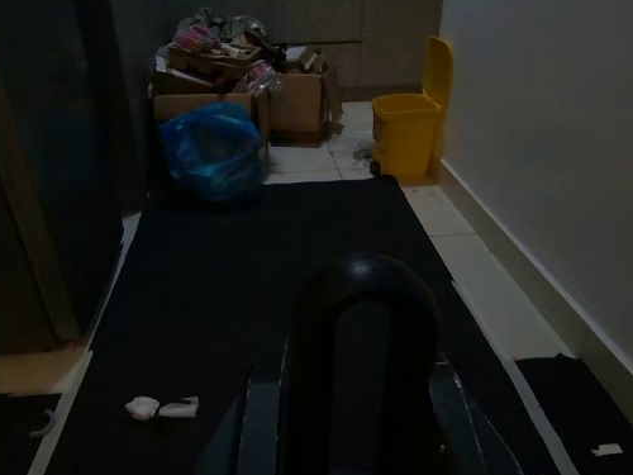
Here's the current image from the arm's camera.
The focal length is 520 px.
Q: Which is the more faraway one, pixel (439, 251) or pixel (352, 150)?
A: pixel (352, 150)
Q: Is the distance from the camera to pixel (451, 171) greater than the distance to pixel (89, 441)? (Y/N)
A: Y
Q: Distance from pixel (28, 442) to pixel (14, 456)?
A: 0.03 meters
